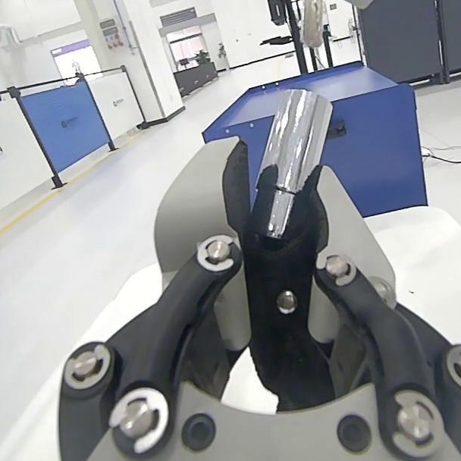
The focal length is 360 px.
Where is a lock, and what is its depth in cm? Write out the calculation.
Pixel: (287, 164)
Edge pixels: (263, 156), (312, 169)
Size in pixels = √((312 − 263)² + (169 − 156)²) = 51 px
Real size ≈ 1.8 cm
Depth = focal length × real size / size in pixels = 360 × 1.8 / 51 = 12.7 cm
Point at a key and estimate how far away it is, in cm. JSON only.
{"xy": [314, 10], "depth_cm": 13.2}
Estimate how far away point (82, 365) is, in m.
0.070
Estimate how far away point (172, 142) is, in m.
4.830
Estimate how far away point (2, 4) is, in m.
6.223
